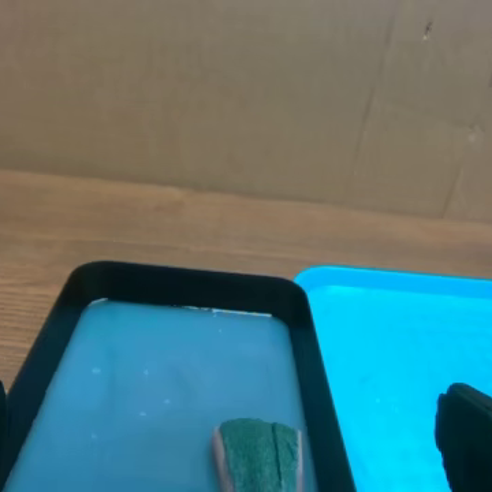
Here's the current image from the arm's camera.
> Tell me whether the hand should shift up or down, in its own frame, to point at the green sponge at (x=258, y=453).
In gripper coordinates, the vertical direction toward the green sponge at (x=258, y=453) is down.
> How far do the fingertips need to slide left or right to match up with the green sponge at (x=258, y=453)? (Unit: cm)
Roughly 2.0 centimeters to the right for the green sponge at (x=258, y=453).
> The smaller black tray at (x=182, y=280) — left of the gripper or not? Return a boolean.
true
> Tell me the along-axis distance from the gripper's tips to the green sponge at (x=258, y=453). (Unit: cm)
Still 9.9 centimeters.
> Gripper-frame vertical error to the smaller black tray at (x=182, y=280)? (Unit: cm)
The TCP, moving up or down in gripper coordinates to center on the smaller black tray at (x=182, y=280), needs to go 11.6 centimeters down.
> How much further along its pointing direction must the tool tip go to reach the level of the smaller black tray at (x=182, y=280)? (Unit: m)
I'd say 0.250 meters.
